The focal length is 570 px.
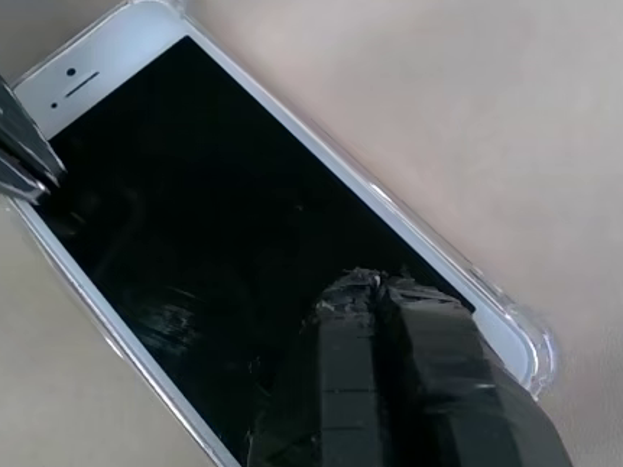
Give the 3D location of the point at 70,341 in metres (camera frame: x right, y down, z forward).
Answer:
(-0.046, 0.021, 0.108)

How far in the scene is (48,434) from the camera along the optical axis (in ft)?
0.34

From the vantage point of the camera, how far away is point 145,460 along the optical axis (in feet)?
0.32

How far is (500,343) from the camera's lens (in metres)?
0.10

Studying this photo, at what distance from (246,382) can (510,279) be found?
0.162 feet

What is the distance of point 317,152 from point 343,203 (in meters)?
0.01

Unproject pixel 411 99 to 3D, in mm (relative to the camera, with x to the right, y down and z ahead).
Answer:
(20, -26, 113)

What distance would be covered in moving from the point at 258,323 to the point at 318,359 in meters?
0.04

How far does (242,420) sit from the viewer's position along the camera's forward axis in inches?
3.81

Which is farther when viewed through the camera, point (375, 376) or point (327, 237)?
point (327, 237)

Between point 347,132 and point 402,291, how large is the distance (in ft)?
0.12

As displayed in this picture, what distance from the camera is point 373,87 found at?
115 mm

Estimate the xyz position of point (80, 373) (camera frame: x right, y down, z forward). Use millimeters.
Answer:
(-43, 26, 106)

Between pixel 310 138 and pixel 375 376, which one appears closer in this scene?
pixel 375 376

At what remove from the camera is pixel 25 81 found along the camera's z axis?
0.13 meters

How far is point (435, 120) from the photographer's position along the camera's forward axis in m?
0.11

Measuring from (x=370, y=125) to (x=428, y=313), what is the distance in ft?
0.15

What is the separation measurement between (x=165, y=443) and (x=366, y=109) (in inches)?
2.88

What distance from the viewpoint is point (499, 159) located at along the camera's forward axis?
106 mm

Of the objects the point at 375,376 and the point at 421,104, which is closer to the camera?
the point at 375,376

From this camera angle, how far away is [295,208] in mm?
110
